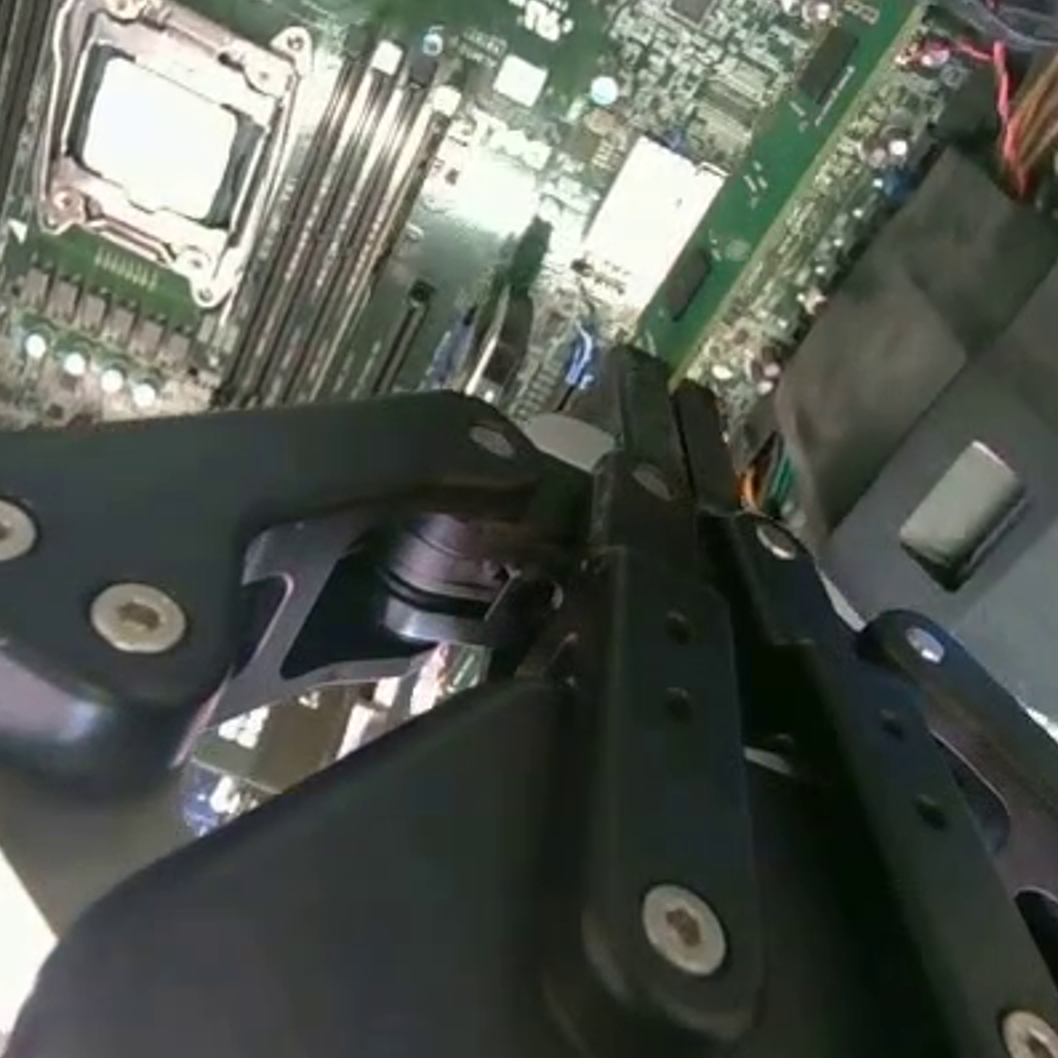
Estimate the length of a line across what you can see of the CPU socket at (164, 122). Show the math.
Actual size ~ 7.6 cm
Opposite edges: (54, 68), (279, 179)
Size in pixels = sqrt((279 - 54)**2 + (179 - 68)**2) = 251 px
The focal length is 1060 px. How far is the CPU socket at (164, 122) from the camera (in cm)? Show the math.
Distance from the camera = focal length * actual size / size in pixels = 1060 * 7.6 / 251 = 32.1 cm
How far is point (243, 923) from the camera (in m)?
0.06
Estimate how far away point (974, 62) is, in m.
0.32
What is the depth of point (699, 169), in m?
0.33
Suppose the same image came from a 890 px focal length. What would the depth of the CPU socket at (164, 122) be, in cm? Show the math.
Distance from the camera = focal length * actual size / size in pixels = 890 * 7.6 / 251 = 26.9 cm
